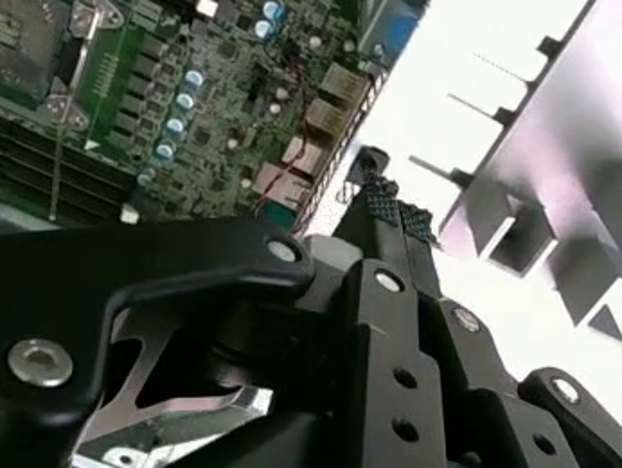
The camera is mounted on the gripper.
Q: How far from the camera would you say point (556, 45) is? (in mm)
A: Approx. 351 mm.
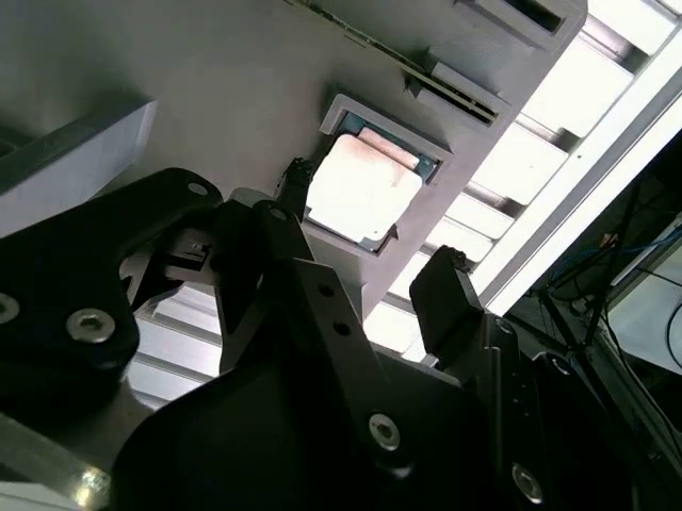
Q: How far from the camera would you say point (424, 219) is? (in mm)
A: Approx. 211 mm.
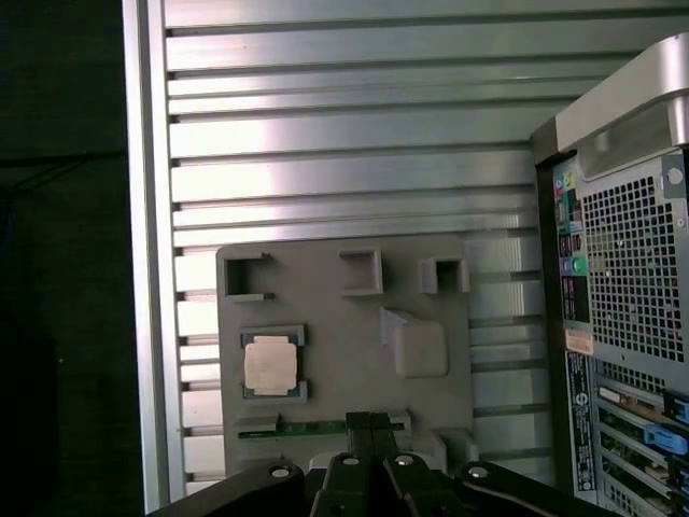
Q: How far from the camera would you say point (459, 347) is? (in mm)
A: Approx. 376 mm.
